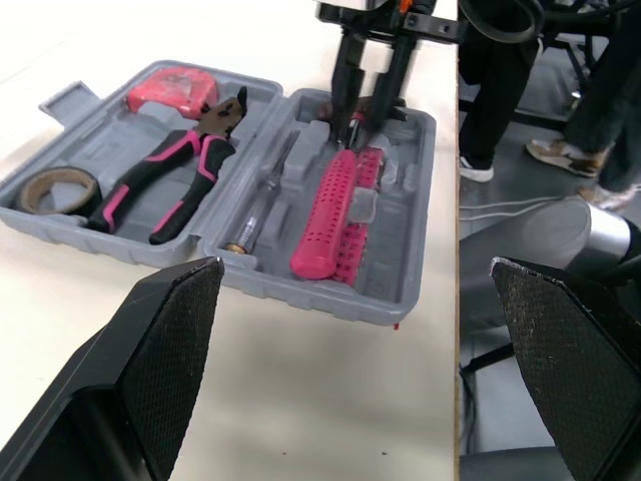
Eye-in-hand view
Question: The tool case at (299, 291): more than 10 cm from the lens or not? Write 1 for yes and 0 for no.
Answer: 1

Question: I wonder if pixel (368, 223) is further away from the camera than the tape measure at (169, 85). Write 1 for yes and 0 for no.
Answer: 0

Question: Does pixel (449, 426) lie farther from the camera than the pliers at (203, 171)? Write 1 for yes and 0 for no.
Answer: 0

